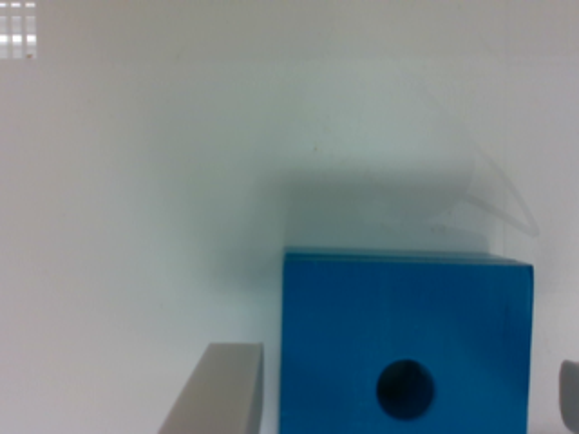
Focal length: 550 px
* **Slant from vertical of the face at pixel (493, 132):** 90 degrees
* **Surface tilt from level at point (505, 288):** 2 degrees
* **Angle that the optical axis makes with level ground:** 86 degrees
